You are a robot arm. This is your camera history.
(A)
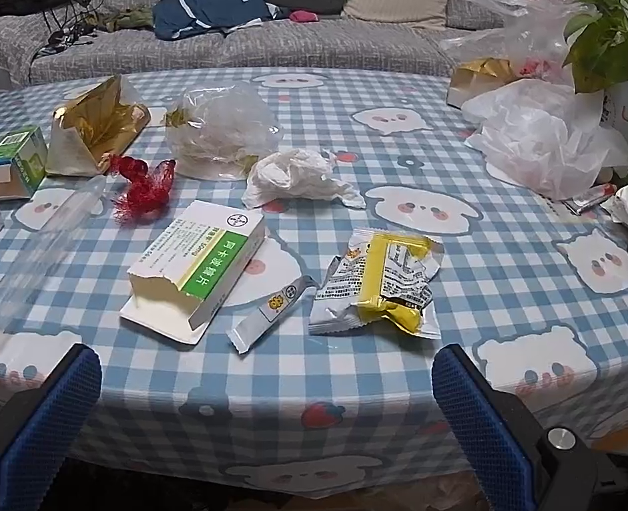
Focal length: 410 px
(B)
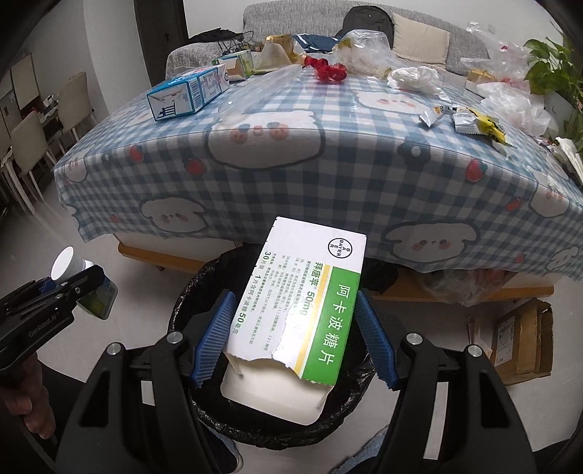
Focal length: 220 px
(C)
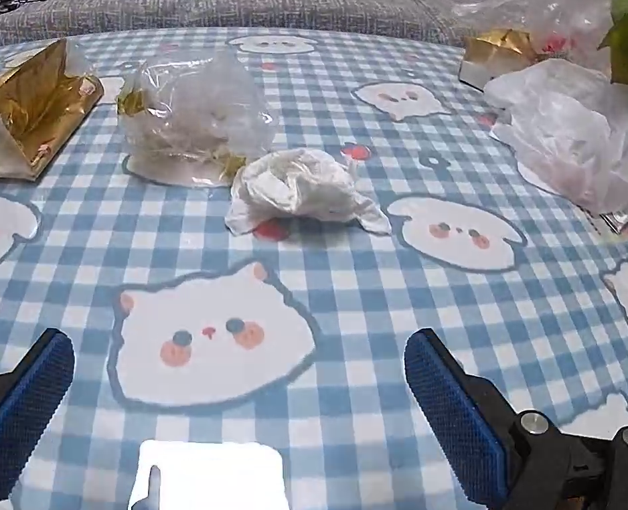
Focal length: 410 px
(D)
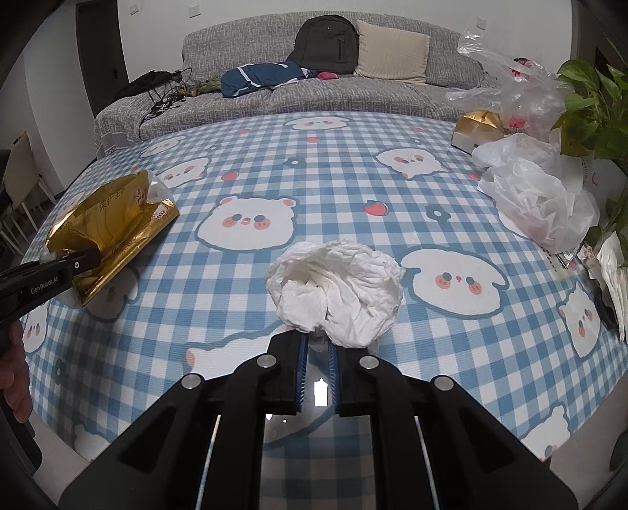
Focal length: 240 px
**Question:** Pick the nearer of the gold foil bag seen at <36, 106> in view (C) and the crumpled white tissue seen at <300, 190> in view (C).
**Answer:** The crumpled white tissue.

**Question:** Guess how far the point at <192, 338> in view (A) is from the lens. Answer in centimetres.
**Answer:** 24.0 cm.

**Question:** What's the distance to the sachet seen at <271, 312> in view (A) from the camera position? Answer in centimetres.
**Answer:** 24.7 cm.

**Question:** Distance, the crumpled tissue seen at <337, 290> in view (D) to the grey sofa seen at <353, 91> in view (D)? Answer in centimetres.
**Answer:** 93.1 cm.

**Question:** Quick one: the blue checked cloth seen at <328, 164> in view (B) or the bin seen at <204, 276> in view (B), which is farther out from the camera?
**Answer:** The bin.

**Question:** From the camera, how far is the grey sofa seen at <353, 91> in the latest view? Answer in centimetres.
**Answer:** 76.1 cm.

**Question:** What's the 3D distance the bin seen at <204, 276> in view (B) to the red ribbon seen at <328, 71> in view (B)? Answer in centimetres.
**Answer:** 34.3 cm.

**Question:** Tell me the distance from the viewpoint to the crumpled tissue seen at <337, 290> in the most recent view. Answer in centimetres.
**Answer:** 9.8 cm.

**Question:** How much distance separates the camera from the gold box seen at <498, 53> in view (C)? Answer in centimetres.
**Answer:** 42.6 cm.

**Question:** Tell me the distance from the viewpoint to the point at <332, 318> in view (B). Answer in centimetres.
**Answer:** 10.6 cm.

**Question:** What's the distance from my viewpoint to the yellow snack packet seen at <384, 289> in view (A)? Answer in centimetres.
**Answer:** 25.0 cm.

